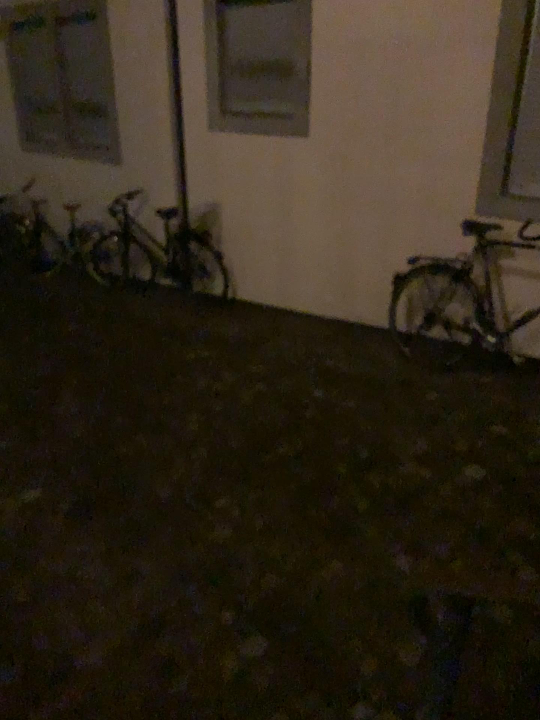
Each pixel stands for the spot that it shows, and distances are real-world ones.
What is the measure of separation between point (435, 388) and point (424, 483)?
1.09m

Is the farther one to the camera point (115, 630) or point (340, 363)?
point (340, 363)

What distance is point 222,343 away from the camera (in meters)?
4.93

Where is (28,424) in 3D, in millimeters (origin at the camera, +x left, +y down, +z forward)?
(1480, 446, 3717)

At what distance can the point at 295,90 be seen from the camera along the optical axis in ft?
15.0

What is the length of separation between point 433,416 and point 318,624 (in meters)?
1.71

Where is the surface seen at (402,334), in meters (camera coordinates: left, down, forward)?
(-1.02, -0.13, 4.62)

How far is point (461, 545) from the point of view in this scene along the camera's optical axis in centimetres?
247

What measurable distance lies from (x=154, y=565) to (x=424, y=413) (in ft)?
6.06

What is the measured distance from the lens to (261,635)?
6.94 feet

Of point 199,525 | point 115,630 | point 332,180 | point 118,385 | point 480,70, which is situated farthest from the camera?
point 332,180

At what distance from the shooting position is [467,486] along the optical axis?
288 centimetres

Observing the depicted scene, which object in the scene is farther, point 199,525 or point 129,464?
point 129,464

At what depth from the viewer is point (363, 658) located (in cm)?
199

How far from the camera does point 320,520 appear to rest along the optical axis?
269cm

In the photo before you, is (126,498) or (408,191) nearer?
(126,498)

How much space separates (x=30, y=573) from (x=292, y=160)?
3.58 meters

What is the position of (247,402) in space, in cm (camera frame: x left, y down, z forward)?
(14, 32, 388)

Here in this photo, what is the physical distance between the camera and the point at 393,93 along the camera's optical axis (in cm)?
407

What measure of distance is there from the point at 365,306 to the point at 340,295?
0.84 ft

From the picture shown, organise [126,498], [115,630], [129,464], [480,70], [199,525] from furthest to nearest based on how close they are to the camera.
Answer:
[480,70], [129,464], [126,498], [199,525], [115,630]

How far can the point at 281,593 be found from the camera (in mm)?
2289

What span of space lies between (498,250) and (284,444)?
6.32ft
